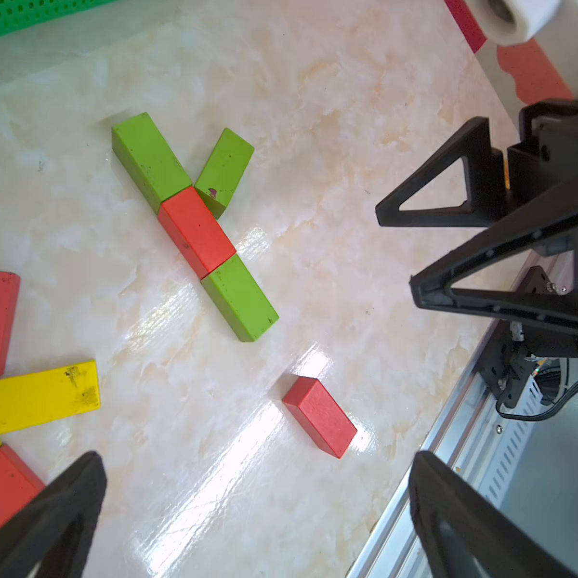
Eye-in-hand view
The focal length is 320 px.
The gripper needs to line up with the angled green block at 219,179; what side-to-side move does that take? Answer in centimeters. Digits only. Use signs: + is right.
-3.2
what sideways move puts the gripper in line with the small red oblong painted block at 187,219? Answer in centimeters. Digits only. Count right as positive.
-5.4
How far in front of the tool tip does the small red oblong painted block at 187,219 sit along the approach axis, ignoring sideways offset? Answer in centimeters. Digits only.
17.5
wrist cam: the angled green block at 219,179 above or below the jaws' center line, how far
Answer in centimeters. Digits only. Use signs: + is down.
-4.1
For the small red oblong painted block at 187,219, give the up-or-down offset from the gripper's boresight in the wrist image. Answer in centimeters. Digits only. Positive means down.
-1.8
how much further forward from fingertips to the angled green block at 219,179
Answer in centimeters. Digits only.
20.3
